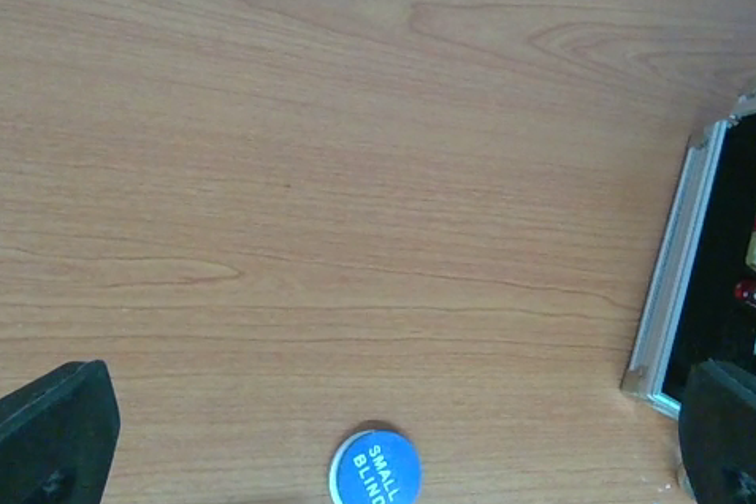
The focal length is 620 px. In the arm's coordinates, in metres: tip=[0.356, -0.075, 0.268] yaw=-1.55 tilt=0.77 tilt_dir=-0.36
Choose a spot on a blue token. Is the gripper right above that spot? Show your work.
Blue token: pixel (376, 466)
Spot straight below the gripper: (233, 363)
Gap right in the image ≈ 0.077 m
Gap up in the image ≈ -0.053 m
Image right, in the arm's axes = (cos(yaw), sin(yaw)) = (cos(-1.55), sin(-1.55)) = (0.021, -1.000)
Image up, in the arm's axes = (-sin(yaw), cos(yaw)) = (1.000, 0.021)
Move = gap right · image right + gap up · image up = 0.077 · (0.021, -1.000) + (-0.053) · (1.000, 0.021) = (-0.051, -0.078) m
Target = tip + move = (0.356, -0.075) + (-0.051, -0.078) = (0.305, -0.153) m
Length of the move = √((-0.051)² + (-0.078)²) = 0.093 m
Lined up (within 0.02 m)? 0.093 ≥ 0.02, so no
